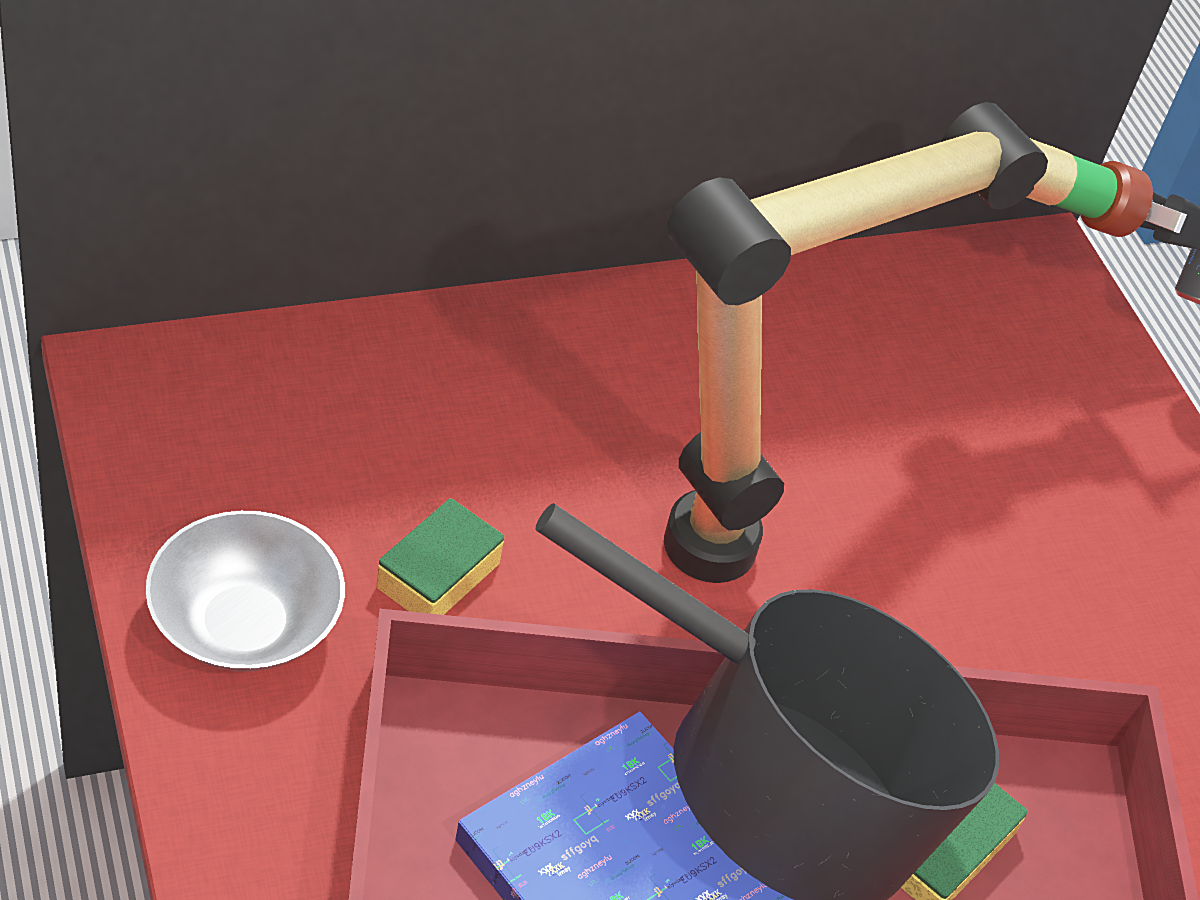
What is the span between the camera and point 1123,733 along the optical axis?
65.01 inches

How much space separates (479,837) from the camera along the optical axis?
149.7 cm

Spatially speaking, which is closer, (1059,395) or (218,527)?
(218,527)

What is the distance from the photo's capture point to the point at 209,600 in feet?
5.341

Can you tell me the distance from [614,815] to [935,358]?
0.610 metres

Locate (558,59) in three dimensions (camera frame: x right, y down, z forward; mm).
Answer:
(-34, -321, 1727)

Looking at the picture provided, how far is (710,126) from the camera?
184.1 cm

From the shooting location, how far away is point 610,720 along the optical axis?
1.611m

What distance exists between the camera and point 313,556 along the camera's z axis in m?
1.637

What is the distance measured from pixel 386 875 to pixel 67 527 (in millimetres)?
645

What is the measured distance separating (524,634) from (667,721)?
14.0cm

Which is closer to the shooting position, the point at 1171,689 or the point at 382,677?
the point at 382,677

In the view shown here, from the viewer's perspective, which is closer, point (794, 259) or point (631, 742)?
point (631, 742)

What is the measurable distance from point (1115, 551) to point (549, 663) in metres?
0.531

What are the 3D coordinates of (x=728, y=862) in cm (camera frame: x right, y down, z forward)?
(9.3, 29.7, 151.3)

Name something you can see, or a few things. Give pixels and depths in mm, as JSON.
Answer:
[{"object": "bowl", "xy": [245, 590], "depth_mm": 1639}, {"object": "pot", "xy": [840, 708], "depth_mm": 1576}]

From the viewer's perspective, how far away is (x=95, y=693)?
86.77 inches

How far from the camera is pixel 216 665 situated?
154.5 centimetres
